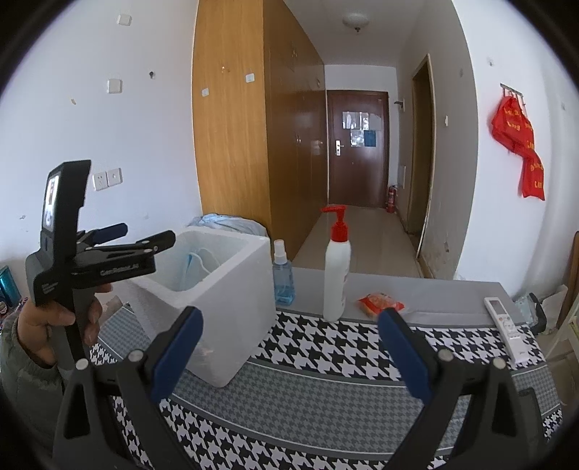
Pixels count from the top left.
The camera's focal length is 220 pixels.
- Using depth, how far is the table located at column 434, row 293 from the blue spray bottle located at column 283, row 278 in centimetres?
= 33.6
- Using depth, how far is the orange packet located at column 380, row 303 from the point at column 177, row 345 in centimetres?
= 37.1
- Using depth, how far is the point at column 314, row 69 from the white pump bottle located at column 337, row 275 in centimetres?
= 300.7
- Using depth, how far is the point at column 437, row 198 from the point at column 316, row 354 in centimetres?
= 178.7
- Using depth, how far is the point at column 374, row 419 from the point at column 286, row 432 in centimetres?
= 10.9
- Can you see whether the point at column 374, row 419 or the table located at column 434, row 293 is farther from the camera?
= table located at column 434, row 293
